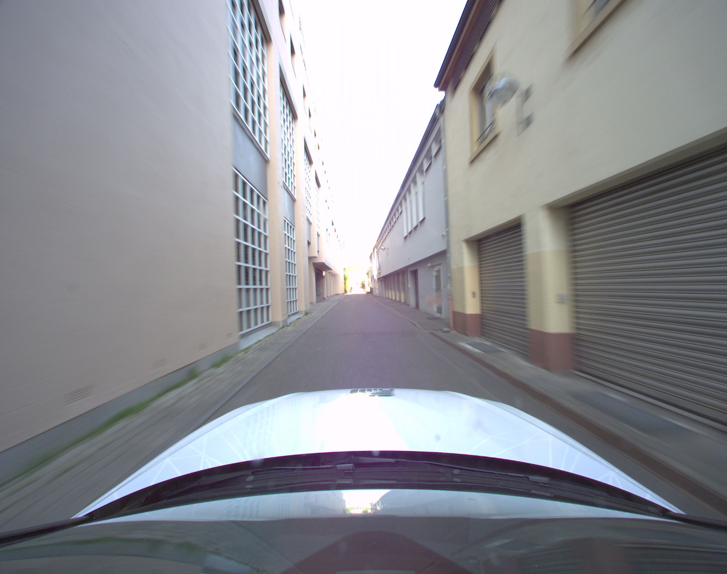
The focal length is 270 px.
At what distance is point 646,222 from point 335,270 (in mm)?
36056

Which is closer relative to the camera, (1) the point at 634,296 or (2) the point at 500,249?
(1) the point at 634,296

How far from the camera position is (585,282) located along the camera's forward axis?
14.9 ft

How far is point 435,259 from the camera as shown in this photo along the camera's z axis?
38.3 ft

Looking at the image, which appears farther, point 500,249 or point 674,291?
point 500,249

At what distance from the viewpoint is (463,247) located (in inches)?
323

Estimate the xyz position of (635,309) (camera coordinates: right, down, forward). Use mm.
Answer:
(3565, 312, 3634)

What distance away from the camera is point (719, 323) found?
281 centimetres

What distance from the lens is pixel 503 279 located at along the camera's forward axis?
680 cm

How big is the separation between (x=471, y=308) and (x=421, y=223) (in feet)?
20.2

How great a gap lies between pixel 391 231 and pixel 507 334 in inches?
690

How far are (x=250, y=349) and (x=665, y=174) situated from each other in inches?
296

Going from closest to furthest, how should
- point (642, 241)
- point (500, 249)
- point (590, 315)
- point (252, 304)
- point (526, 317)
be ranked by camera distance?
point (642, 241) < point (590, 315) < point (526, 317) < point (500, 249) < point (252, 304)

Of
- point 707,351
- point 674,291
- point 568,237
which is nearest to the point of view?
point 707,351

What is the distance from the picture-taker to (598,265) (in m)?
4.20

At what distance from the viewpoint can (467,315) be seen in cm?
814

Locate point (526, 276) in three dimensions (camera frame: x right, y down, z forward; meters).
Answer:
(3.03, -0.17, 5.23)

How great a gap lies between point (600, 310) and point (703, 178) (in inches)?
77.4

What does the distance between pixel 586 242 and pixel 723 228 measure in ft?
5.46

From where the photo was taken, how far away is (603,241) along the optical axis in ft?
13.3

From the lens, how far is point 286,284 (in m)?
10.5

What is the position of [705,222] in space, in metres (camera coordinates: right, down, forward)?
(3.58, -0.65, 2.89)

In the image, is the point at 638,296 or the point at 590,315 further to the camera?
the point at 590,315
